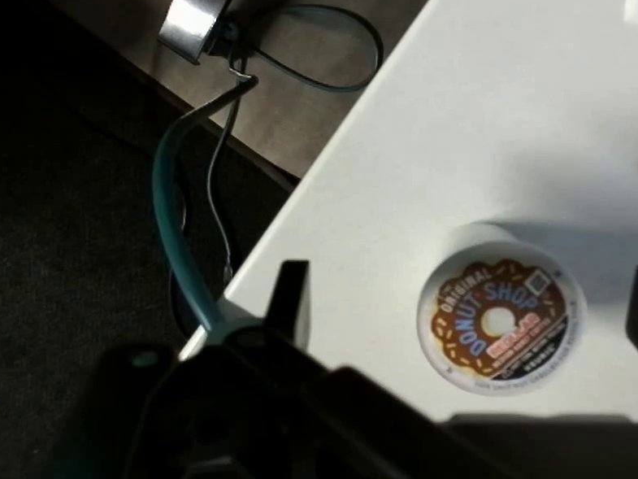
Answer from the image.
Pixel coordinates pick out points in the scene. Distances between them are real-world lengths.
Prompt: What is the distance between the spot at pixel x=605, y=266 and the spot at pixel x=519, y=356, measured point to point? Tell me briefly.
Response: I'd say 6.4 centimeters.

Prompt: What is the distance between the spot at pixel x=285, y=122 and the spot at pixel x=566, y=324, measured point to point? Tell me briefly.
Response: I'd say 93.9 centimeters.

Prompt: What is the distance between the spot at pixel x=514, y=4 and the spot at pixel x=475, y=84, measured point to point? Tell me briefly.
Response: I'd say 2.8 centimeters.

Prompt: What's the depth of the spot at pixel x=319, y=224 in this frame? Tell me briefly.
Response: 22.0 centimeters from the camera.

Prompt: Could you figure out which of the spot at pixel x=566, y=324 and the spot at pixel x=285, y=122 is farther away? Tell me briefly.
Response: The spot at pixel x=285, y=122 is further.

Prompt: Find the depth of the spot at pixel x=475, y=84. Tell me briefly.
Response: Its depth is about 19.7 centimeters.

